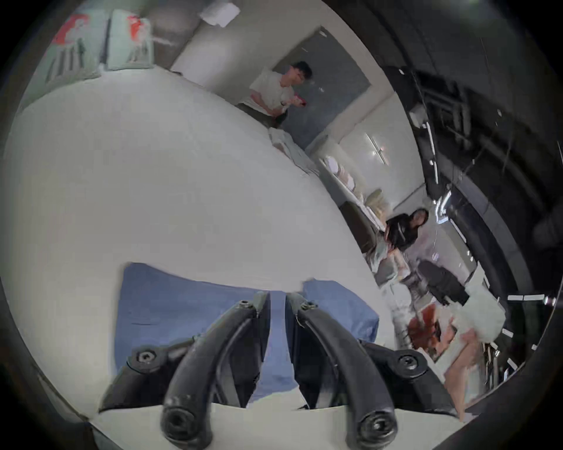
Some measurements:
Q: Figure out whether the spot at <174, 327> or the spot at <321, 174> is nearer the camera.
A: The spot at <174, 327>
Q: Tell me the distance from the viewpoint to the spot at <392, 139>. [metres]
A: 3.04 m
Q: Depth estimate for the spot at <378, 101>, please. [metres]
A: 2.34 m
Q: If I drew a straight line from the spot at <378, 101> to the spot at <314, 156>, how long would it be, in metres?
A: 1.84 m
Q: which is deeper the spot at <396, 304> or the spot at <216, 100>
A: The spot at <396, 304>
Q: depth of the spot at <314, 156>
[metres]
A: 2.91 m
